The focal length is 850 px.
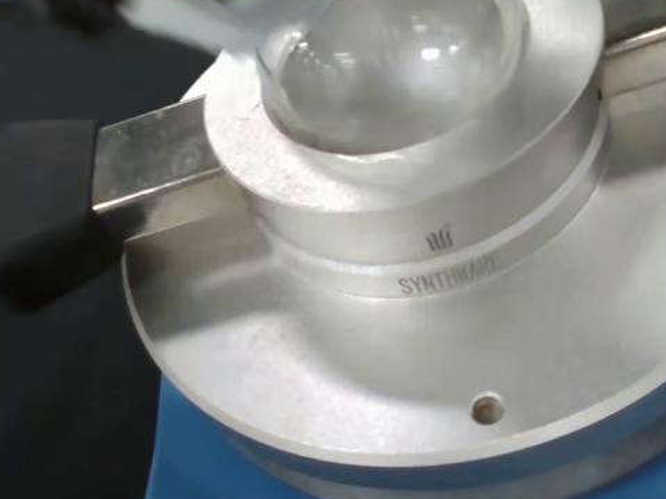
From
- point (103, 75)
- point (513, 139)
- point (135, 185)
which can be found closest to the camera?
point (513, 139)

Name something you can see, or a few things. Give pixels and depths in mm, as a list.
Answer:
- heater block (434,207): 143 mm

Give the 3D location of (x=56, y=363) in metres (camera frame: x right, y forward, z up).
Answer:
(-0.099, 0.304, -0.041)

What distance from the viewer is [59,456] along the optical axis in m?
0.279

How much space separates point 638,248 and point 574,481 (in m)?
0.043

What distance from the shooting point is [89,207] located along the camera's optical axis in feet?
0.559

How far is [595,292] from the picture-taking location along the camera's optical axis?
149 mm

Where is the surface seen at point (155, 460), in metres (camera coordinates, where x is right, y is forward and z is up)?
(-0.042, 0.199, -0.050)

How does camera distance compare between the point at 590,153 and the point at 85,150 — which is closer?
the point at 590,153

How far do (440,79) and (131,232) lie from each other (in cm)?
7.2

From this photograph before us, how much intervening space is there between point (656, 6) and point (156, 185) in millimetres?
99

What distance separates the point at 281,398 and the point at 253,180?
1.60 inches

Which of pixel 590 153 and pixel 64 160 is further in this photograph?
pixel 64 160

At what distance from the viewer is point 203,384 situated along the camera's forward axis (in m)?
0.163

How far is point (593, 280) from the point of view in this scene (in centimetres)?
15.1

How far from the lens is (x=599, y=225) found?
15.7 cm

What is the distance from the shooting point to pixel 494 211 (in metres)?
0.147

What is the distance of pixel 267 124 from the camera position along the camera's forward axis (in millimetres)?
163
